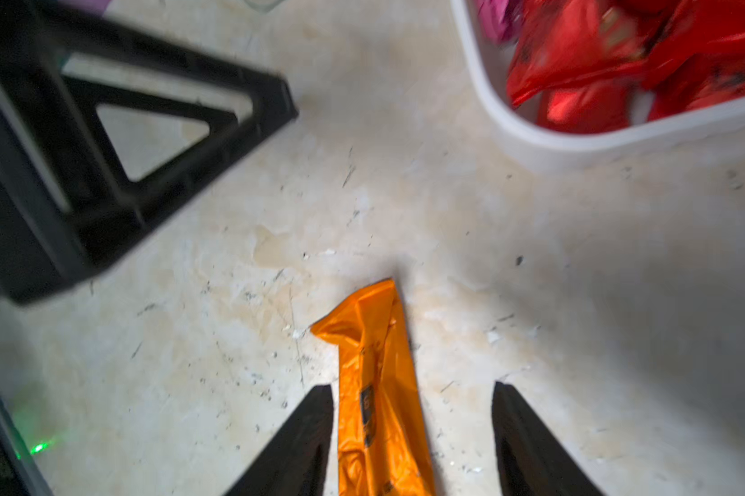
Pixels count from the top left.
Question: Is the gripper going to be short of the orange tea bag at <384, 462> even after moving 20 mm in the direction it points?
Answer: yes

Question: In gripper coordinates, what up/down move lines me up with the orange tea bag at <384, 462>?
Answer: down 87 mm

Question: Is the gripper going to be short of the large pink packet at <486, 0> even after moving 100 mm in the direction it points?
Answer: yes

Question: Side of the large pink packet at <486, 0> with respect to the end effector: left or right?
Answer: right

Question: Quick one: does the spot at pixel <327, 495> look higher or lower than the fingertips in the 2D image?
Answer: lower

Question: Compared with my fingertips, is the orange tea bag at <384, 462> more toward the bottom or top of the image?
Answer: bottom

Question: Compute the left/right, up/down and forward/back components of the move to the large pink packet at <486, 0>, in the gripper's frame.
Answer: right 48 mm; up 120 mm; forward 146 mm

